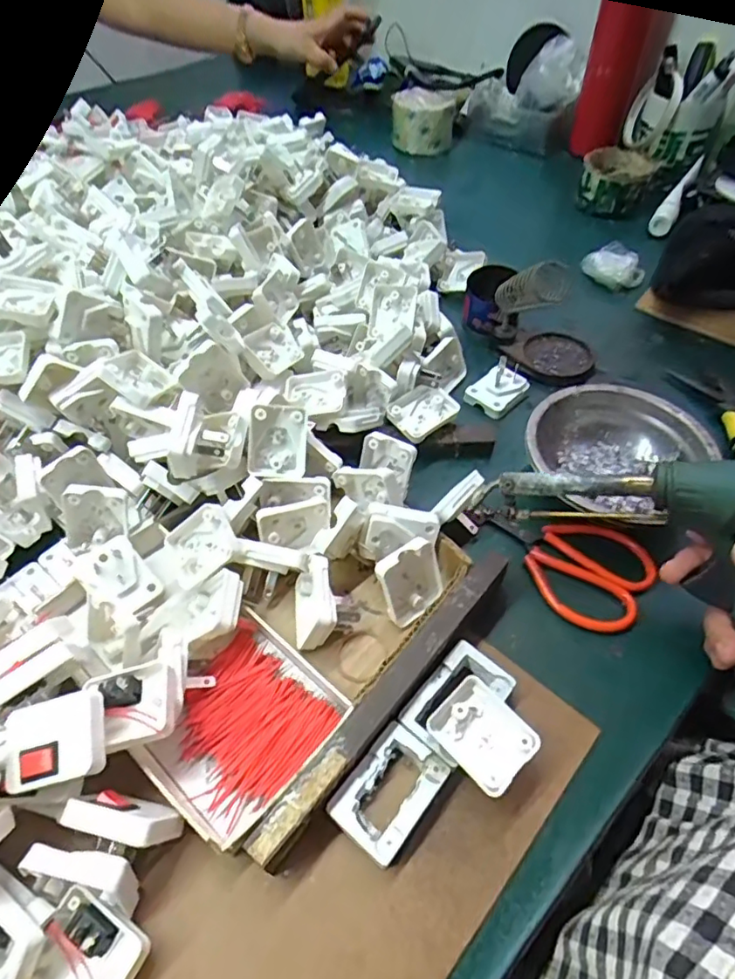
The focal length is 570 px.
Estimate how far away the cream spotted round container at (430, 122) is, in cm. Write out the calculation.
Edges: (392, 96), (467, 96)
Actual size ≈ 10.5 cm
Apparent size = 467 − 392 = 75 px
Distance from the camera = focal length × actual size / apparent size = 570 × 10.5 / 75 = 79.8 cm
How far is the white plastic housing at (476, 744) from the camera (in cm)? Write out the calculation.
Edges: (443, 701), (518, 773)
Actual size ≈ 5.4 cm
Apparent size = √((518 − 443)² + (773 − 701)²) = 104 px
Distance from the camera = focal length × actual size / apparent size = 570 × 5.4 / 104 = 29.6 cm
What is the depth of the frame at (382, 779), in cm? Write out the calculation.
Edges: (425, 744), (351, 840)
Actual size ≈ 6.3 cm
Apparent size = √((425 − 351)² + (840 − 744)²) = 121 px
Distance from the camera = focal length × actual size / apparent size = 570 × 6.3 / 121 = 29.7 cm
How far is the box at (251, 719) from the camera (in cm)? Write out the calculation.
Edges: (304, 658), (176, 810)
Actual size ≈ 11.0 cm
Apparent size = √((304 − 176)² + (810 − 658)²) = 199 px
Distance from the camera = focal length × actual size / apparent size = 570 × 11.0 / 199 = 31.5 cm
